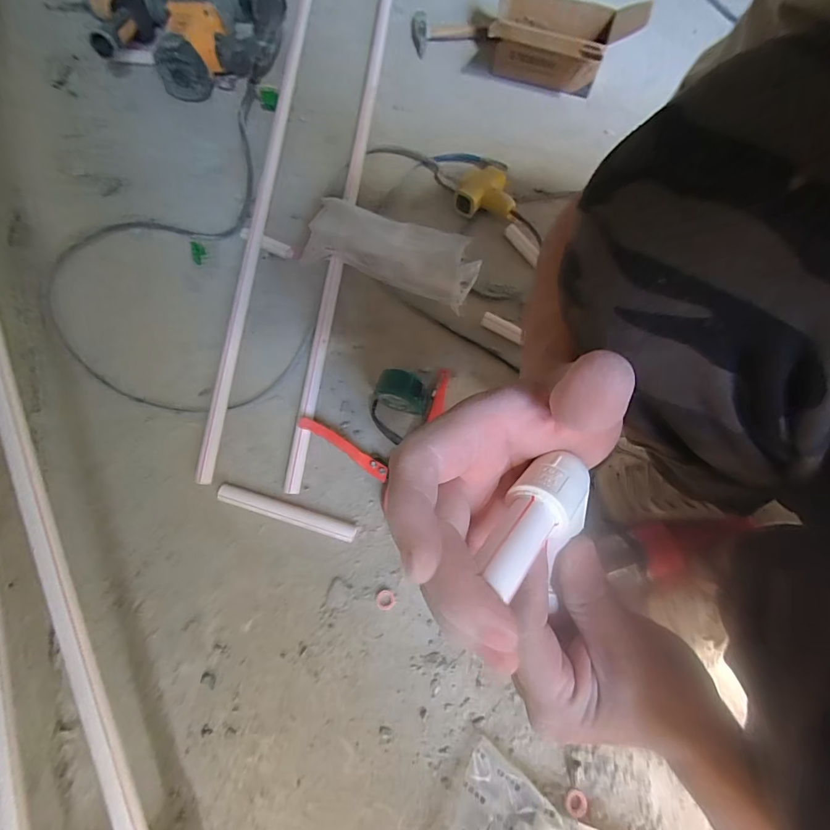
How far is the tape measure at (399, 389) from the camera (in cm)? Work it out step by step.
Opposite edges: (376, 384), (430, 397)
Physical size ~ 7.1 cm
Apparent size = sqrt((430 - 376)**2 + (397 - 384)**2) = 56 px
Focal length ~ 440 px
Depth = focal length * physical size / apparent size = 440 * 7.1 / 56 = 55.8 cm
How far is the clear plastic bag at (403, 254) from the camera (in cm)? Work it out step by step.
Opposite edges: (309, 222), (477, 279)
Physical size ~ 25.4 cm
Apparent size = sqrt((477 - 309)**2 + (279 - 222)**2) = 177 px
Depth = focal length * physical size / apparent size = 440 * 25.4 / 177 = 63.1 cm
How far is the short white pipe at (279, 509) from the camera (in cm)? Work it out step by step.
Opposite edges: (218, 490), (355, 535)
Physical size ~ 17.4 cm
Apparent size = sqrt((355 - 218)**2 + (535 - 490)**2) = 144 px
Depth = focal length * physical size / apparent size = 440 * 17.4 / 144 = 53.2 cm
